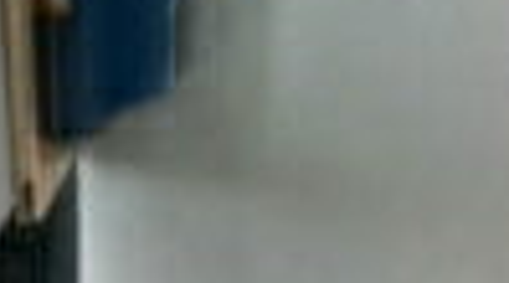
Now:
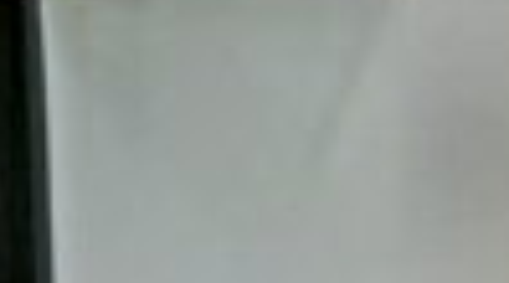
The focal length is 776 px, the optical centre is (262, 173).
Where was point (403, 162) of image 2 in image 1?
out of view
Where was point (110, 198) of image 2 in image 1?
out of view
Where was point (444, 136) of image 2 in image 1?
out of view
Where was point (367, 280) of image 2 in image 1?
out of view
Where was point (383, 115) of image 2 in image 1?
out of view
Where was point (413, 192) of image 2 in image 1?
out of view
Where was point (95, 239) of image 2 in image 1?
out of view
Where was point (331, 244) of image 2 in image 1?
out of view
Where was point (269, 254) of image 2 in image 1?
out of view
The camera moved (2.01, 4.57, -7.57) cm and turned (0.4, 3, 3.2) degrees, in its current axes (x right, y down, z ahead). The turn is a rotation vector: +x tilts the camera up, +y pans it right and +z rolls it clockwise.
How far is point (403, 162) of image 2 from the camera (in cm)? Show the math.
Same point in image 1: out of view, so can't triangulate
Estimated depth ≈ 19.1 cm
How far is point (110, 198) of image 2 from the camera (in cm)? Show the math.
Same point in image 1: out of view, so can't triangulate
Estimated depth ≈ 20.7 cm
